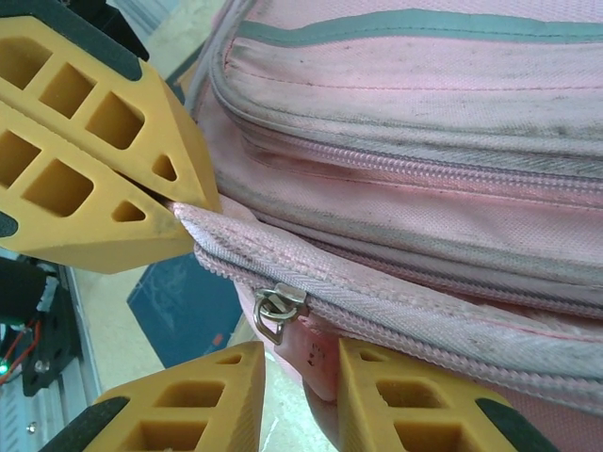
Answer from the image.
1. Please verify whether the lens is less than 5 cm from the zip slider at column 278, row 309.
no
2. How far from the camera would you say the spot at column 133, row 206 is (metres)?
~0.083 m
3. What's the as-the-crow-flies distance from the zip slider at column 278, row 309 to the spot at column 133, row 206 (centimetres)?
~4.0 cm
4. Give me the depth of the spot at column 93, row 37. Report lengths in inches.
~3.3 in
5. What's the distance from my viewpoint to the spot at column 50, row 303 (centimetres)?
~37.9 cm
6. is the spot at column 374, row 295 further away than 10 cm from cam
no
